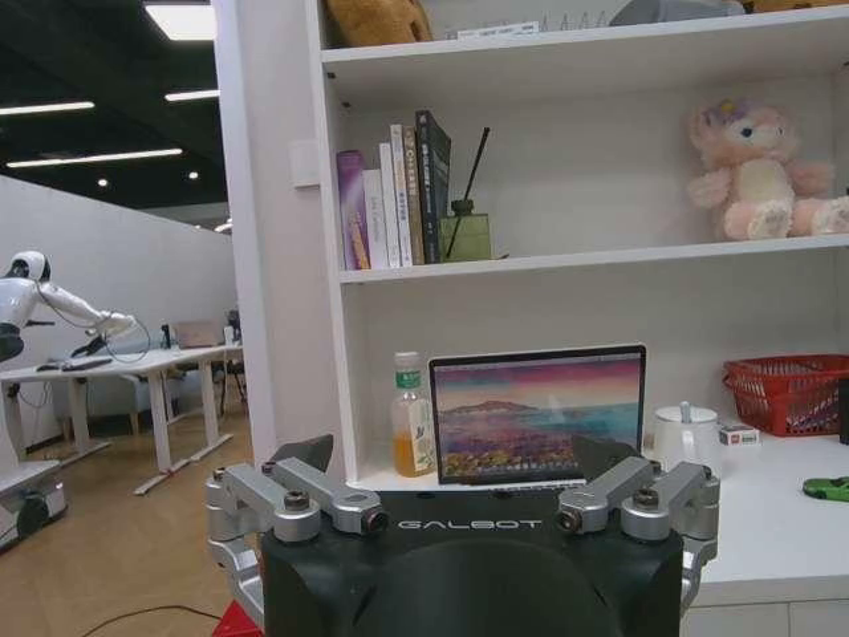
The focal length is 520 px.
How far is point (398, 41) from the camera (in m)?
0.843
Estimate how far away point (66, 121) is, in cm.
616.9
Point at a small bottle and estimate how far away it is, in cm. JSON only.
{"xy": [414, 454], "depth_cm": 84.7}
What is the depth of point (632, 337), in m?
1.063
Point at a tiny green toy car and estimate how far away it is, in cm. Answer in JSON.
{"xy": [817, 487], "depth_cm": 66.4}
